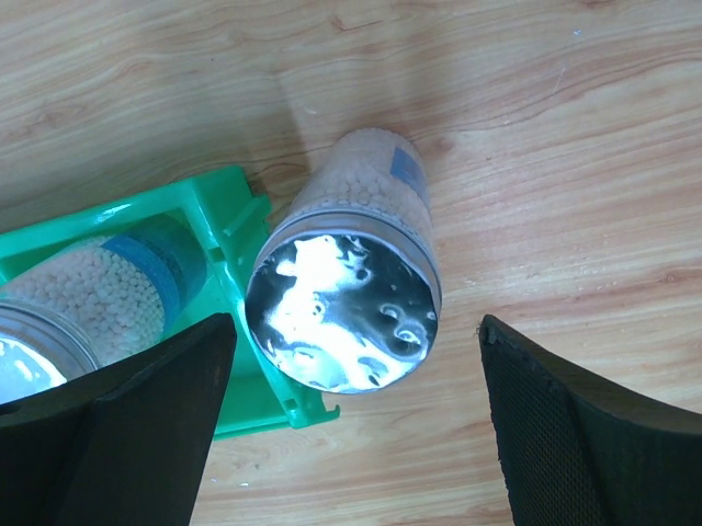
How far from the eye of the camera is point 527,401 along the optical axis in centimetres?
9.7

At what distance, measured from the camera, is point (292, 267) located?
131mm

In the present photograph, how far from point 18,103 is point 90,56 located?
5.6cm

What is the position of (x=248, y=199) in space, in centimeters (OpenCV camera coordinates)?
(-5.7, -3.5, 26.5)

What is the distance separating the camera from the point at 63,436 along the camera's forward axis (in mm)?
72

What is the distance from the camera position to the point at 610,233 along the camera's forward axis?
0.878 feet

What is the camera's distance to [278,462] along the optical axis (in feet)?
1.25

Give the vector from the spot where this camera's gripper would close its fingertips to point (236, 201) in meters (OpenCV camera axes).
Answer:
(-0.059, -0.051, 0.096)

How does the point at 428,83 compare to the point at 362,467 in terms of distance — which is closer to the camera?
the point at 428,83

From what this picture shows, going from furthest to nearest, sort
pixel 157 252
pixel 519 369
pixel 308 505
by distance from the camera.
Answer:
pixel 308 505
pixel 157 252
pixel 519 369

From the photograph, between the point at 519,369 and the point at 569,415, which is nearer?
the point at 569,415

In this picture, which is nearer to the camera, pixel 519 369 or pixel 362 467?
pixel 519 369

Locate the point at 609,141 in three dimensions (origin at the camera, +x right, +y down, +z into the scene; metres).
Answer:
(0.139, -0.065, 0.246)

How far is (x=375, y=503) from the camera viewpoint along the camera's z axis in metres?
0.39

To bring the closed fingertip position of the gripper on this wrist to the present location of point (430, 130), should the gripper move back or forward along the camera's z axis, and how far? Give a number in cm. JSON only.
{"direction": "forward", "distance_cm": 10.6}

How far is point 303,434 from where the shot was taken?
14.33 inches

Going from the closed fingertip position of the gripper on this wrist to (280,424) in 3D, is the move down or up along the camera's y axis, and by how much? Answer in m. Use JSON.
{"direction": "down", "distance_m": 0.084}

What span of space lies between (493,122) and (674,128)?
0.311ft

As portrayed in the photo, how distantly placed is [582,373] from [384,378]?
0.211 ft

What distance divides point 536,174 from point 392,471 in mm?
251

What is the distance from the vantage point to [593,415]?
0.07 meters

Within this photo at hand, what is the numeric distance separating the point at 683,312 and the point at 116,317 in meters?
0.31

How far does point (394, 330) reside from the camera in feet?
0.44

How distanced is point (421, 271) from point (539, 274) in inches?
7.17

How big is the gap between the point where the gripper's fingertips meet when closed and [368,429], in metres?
0.23

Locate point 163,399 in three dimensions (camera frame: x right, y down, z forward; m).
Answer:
(-0.040, 0.029, 0.103)

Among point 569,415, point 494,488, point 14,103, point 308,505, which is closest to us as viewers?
point 569,415
